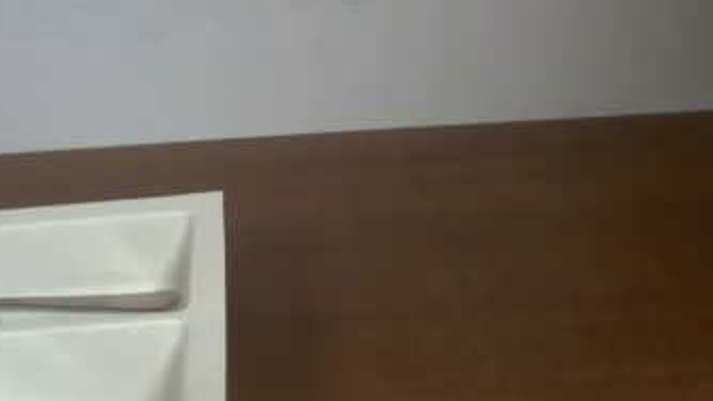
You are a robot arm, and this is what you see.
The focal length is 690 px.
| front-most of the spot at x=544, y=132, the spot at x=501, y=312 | spot at x=501, y=312 |
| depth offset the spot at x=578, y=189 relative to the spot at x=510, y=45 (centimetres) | -8.4 |
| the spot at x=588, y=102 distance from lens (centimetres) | 65.3 |
